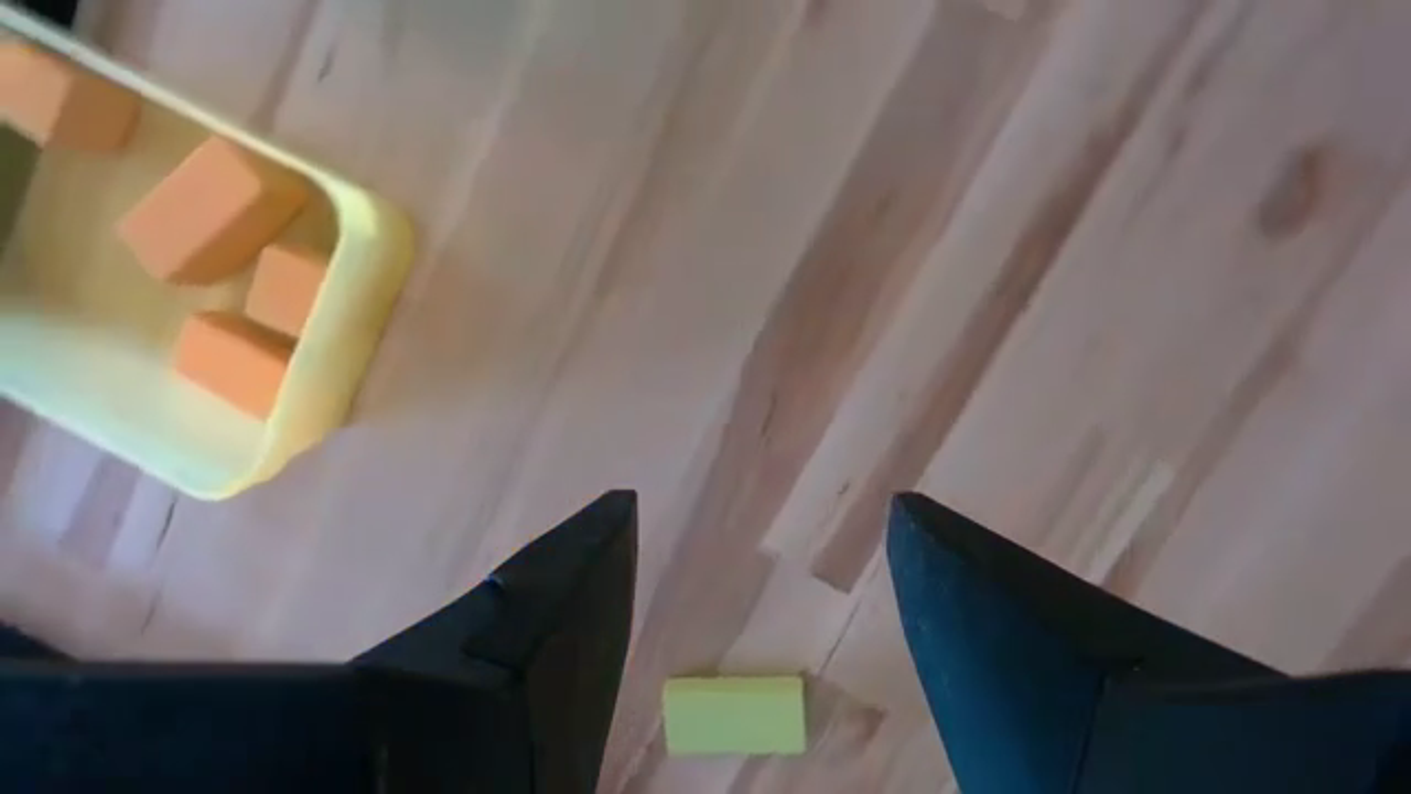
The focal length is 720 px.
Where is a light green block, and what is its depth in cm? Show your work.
Location: (733, 715)
Endpoints: (664, 717), (803, 714)
Span in the image = √((803 − 664)² + (717 − 714)²) = 139 px
Physical span ≈ 6.1 cm
Distance = focal length × physical span ÷ span in the image = 720 × 6.1 ÷ 139 = 31.6 cm
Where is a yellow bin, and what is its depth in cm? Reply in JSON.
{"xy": [91, 316], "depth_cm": 31.7}
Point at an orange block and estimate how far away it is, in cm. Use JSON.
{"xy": [199, 228], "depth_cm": 27.2}
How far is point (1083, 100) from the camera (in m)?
0.268
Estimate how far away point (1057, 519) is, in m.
0.295
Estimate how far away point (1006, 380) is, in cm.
28.8
